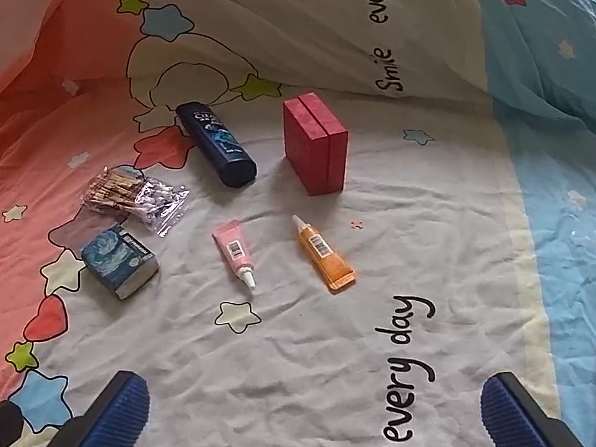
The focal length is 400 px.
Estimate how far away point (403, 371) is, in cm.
27.0
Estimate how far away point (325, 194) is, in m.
0.37
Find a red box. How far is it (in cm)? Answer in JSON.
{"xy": [314, 135], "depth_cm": 31.5}
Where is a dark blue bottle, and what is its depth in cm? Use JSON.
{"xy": [214, 141], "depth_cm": 36.6}
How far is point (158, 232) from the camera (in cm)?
34.1
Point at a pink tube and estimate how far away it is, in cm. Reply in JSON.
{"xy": [229, 237], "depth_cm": 33.5}
